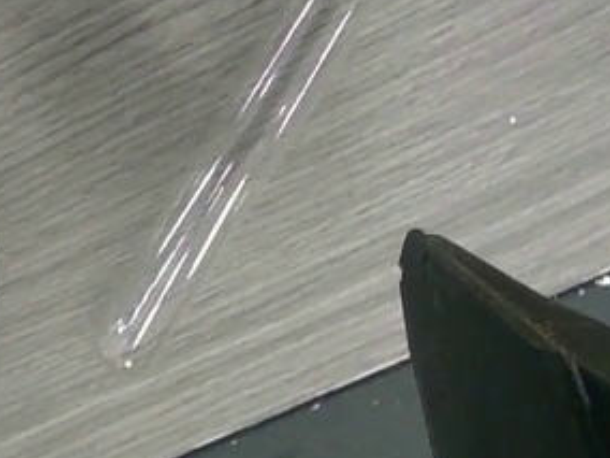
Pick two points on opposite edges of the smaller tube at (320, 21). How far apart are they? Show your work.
Real size ~ 1.3 cm
Opposite edges: (294, 5), (342, 34)
Size in pixels = sqrt((342 - 294)**2 + (34 - 5)**2) = 56 px
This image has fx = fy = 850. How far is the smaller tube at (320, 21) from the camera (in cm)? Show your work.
Distance from the camera = focal length * real size / size in pixels = 850 * 1.3 / 56 = 19.7 cm
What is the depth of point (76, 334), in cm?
22.6
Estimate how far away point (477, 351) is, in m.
0.11
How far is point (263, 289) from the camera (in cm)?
22.6
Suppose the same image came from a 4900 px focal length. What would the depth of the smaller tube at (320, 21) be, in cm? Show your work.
Distance from the camera = focal length * real size / size in pixels = 4900 * 1.3 / 56 = 113.8 cm
